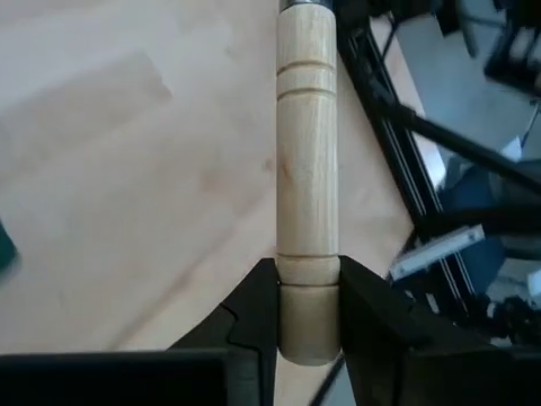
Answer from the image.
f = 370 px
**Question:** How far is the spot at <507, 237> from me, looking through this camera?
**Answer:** ~22.2in

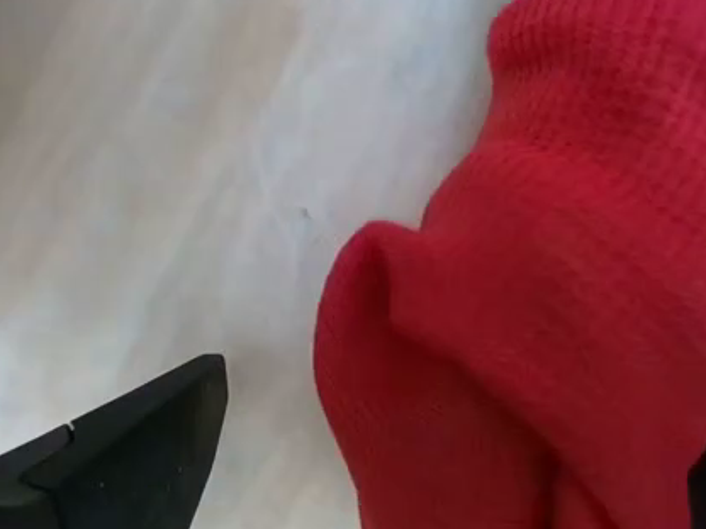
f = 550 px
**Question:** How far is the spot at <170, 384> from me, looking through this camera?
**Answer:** ~3.5in

